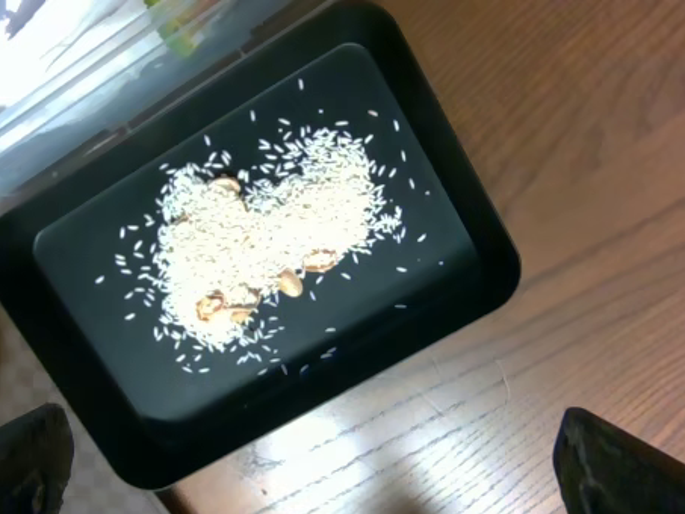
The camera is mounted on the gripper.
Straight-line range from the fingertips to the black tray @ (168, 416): 263 millimetres.
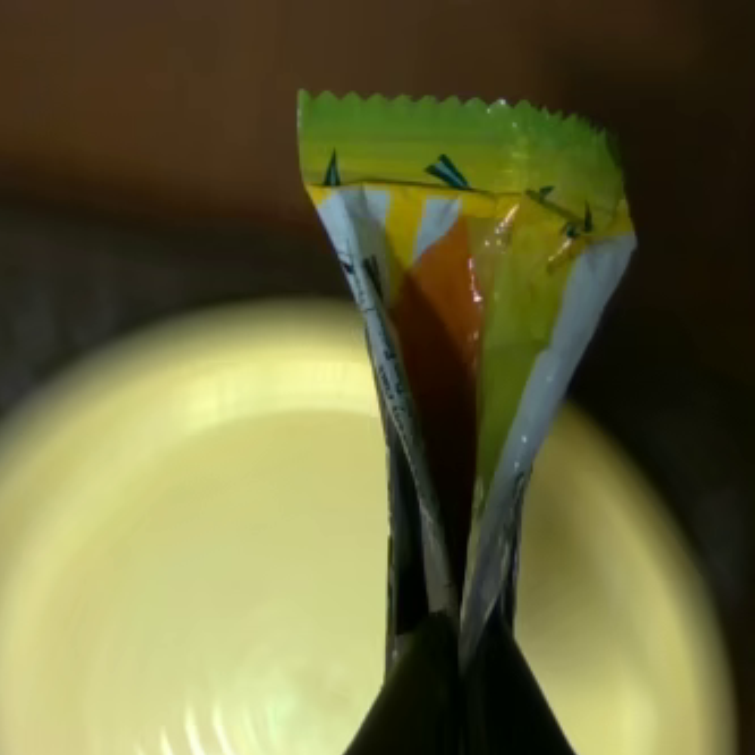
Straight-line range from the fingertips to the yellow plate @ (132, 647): 128 millimetres.
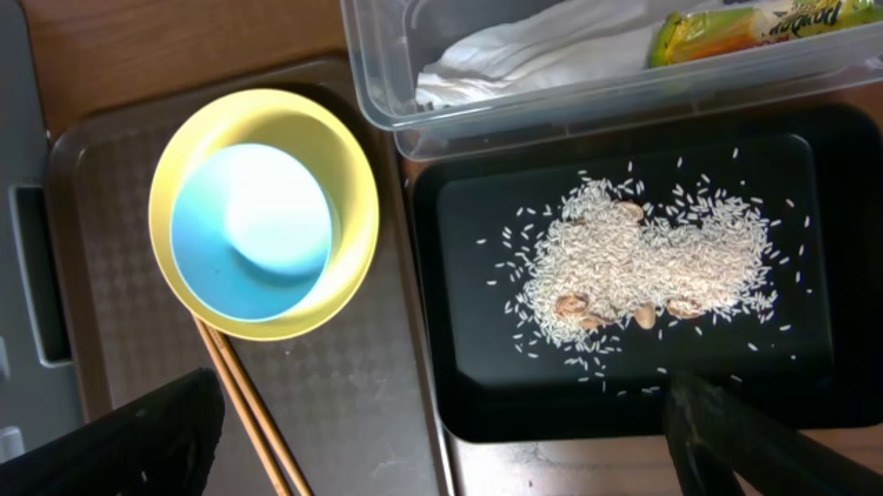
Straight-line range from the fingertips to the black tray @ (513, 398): 250 millimetres.
